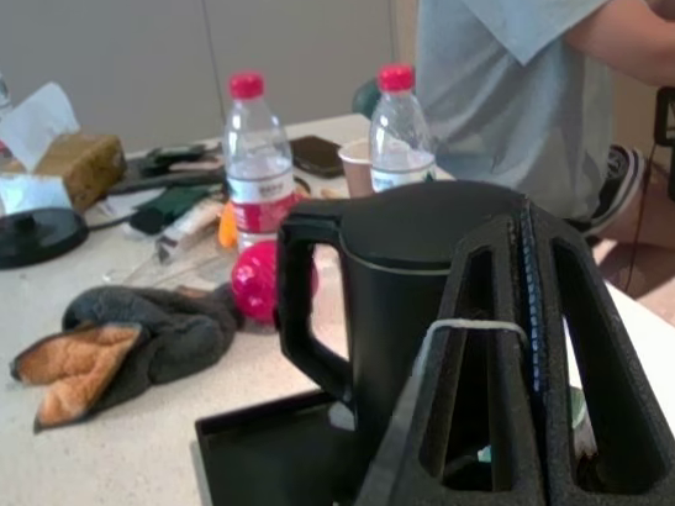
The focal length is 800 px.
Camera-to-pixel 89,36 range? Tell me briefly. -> About 2.13 m from the camera.
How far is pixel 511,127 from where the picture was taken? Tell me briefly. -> That's 1.27 m.
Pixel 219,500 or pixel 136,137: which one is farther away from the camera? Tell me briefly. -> Pixel 136,137 sits farther back.
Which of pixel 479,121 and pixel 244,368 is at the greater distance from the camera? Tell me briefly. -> I'd go with pixel 479,121.
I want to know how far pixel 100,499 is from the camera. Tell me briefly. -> It's 0.60 m away.
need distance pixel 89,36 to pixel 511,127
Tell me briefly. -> Close to 1.28 m.
